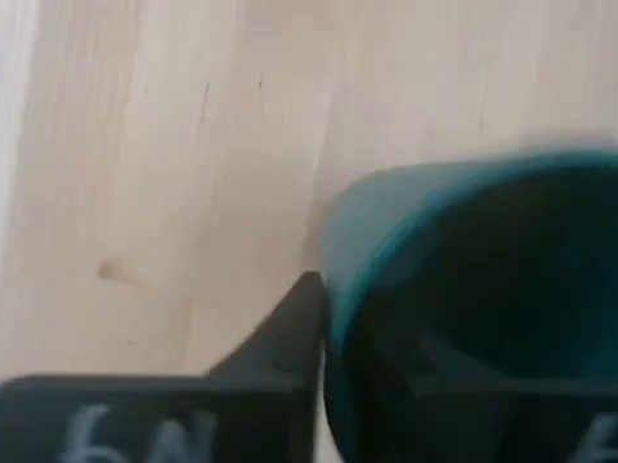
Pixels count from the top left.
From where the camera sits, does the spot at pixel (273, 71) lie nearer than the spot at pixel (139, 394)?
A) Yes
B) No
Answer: B)
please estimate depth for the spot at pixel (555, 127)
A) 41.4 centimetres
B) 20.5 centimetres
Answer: B)
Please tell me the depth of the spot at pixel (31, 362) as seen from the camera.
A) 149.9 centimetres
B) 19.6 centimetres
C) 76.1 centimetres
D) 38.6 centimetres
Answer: B)
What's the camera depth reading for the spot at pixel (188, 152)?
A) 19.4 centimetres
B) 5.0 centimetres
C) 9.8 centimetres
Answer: A)
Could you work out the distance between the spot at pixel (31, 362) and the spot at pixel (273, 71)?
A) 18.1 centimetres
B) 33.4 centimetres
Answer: A)
